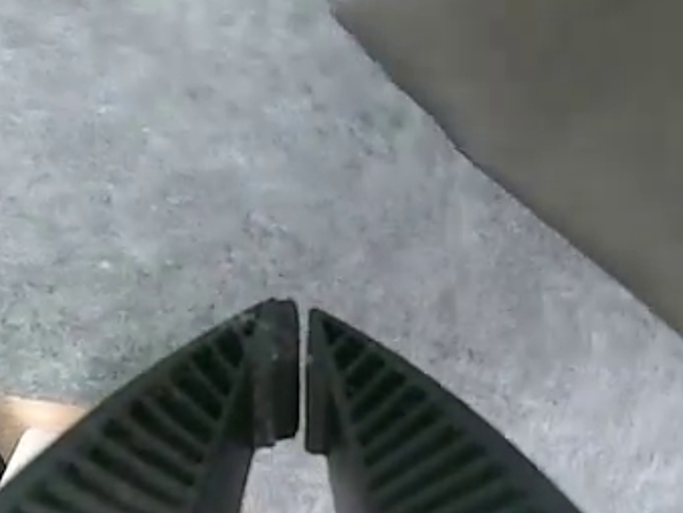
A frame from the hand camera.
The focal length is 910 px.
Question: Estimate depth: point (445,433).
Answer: About 10.6 cm from the camera.

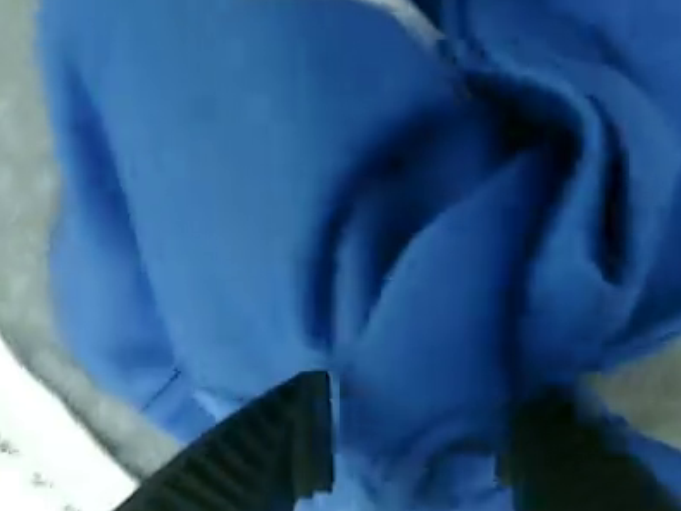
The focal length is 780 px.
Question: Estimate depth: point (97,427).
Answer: About 23.5 cm from the camera.

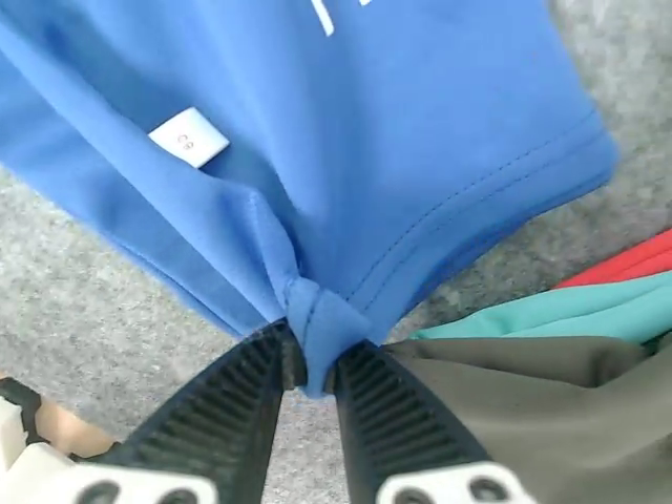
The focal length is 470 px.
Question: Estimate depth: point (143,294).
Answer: About 17.7 cm from the camera.

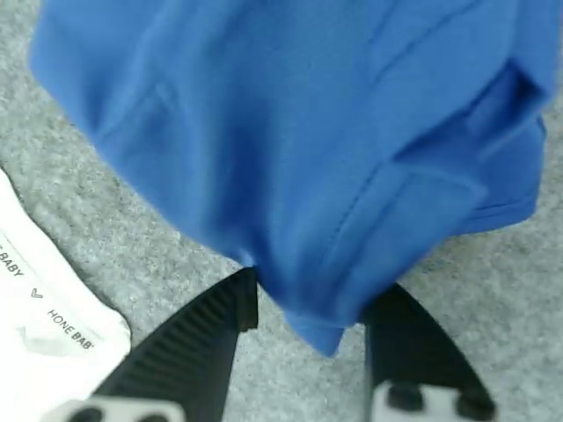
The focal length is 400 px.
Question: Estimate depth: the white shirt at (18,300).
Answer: About 18.1 cm from the camera.

